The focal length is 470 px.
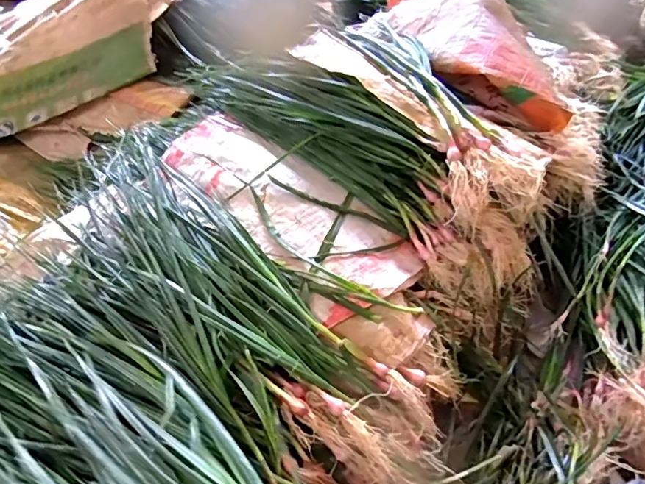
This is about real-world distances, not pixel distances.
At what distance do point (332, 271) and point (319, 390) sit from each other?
5.58 inches

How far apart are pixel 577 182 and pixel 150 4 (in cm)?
88.9

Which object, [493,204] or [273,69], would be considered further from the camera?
[273,69]

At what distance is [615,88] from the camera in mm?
1024

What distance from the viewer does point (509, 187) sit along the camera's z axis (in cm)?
60.1

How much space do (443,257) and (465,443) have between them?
242 millimetres

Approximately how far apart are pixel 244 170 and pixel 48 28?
0.71 meters

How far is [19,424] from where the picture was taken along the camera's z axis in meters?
0.49

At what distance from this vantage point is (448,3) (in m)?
0.88

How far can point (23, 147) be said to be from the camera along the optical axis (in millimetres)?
1015

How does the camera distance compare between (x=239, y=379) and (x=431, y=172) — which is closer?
(x=239, y=379)

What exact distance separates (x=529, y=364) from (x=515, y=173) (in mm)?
358

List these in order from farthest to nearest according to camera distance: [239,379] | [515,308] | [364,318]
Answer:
[515,308]
[364,318]
[239,379]

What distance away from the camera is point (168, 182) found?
66.0 cm

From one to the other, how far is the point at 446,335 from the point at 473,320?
56 millimetres

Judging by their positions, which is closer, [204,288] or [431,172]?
[204,288]

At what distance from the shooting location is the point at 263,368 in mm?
497

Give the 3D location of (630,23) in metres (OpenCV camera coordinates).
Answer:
(1.078, -0.764, 1.637)

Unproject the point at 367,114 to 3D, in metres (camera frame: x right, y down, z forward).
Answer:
(0.064, -0.180, 0.656)

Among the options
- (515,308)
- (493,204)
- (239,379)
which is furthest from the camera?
(515,308)

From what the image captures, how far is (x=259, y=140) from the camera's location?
2.343ft

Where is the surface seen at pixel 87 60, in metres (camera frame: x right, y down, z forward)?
(-0.497, -0.384, 0.972)

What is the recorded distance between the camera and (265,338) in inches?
19.89
